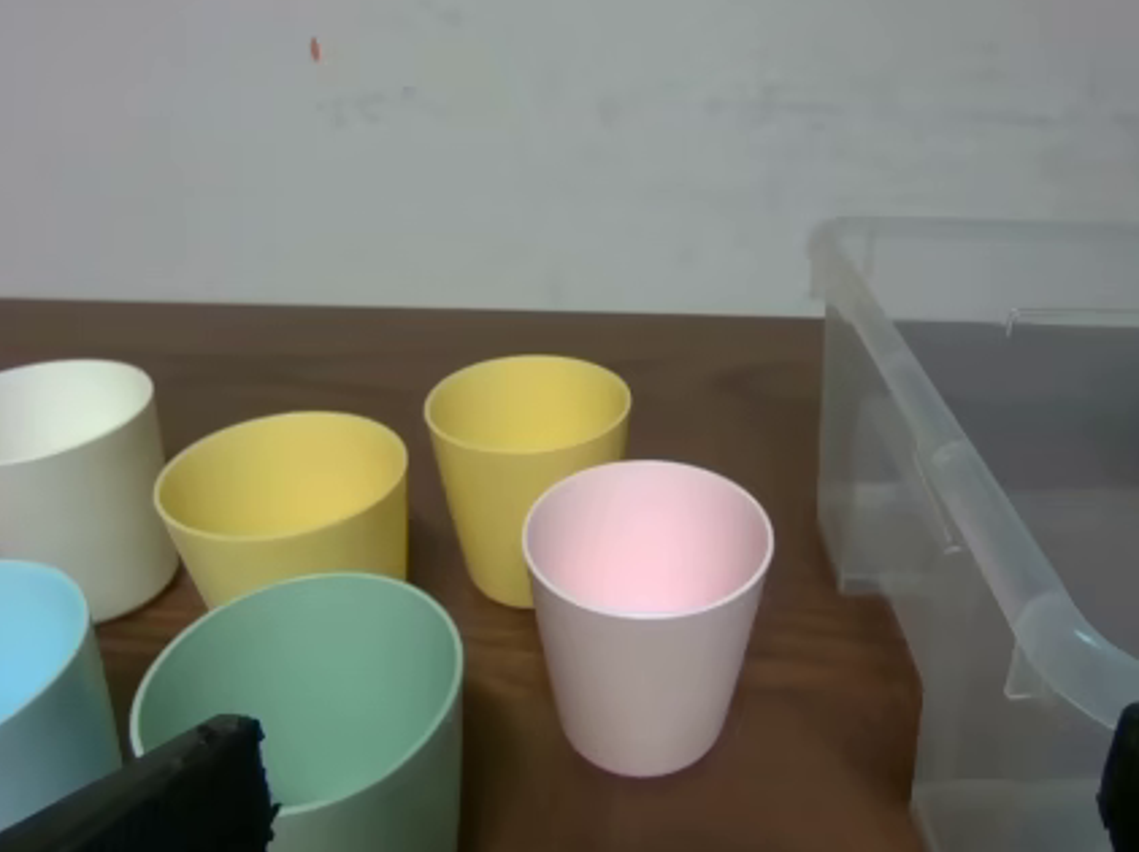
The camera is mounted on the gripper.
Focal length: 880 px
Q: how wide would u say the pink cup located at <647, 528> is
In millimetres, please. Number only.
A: 66
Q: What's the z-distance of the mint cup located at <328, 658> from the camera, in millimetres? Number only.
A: 253
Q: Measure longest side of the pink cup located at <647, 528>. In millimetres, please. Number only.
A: 100
